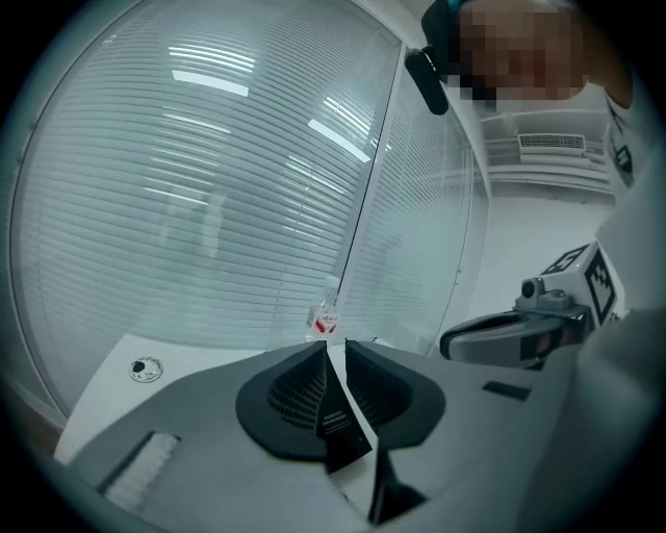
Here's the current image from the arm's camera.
The distance between the lens and pixel x=377, y=186 is 0.48 m.
Pixel x=358, y=195 is at a depth of 0.45 m.
The distance from the camera to pixel x=409, y=252 is 0.64 m.
As the crow flies, pixel x=409, y=252 to pixel x=359, y=322 is 0.36 m.
When pixel x=350, y=226 and pixel x=359, y=322 are compared by distance to the camera, the closer is pixel x=350, y=226.
From where the picture was taken, pixel x=289, y=315 is about 0.41 m away.
Pixel x=404, y=174 sits 0.54 m from the camera.
